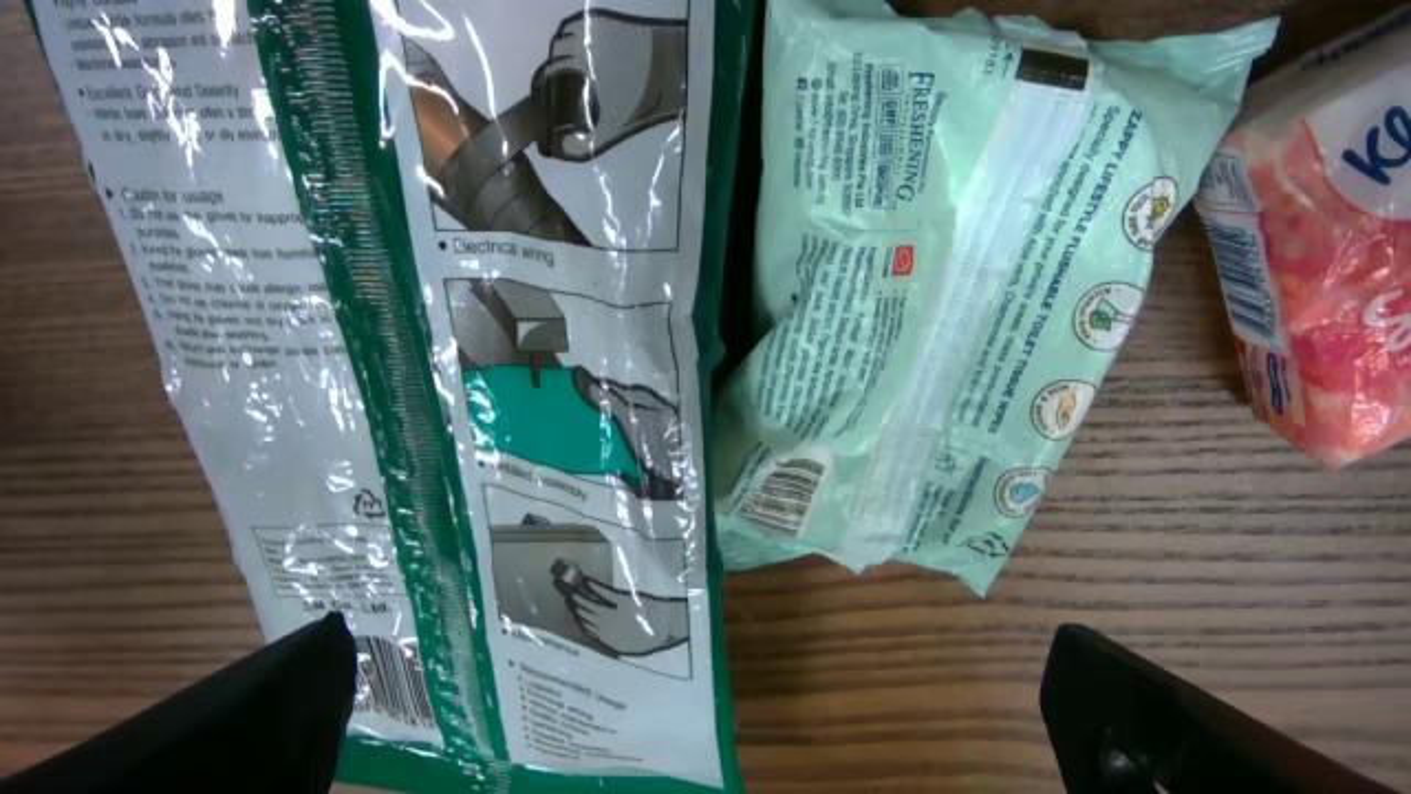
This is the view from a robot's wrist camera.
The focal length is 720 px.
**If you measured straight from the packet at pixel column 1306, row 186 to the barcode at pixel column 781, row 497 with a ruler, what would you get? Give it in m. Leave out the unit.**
0.106

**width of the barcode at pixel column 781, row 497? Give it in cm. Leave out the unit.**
1.1

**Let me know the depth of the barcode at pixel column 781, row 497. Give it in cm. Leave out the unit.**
14.8

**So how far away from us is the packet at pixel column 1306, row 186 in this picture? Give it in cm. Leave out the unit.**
11.8

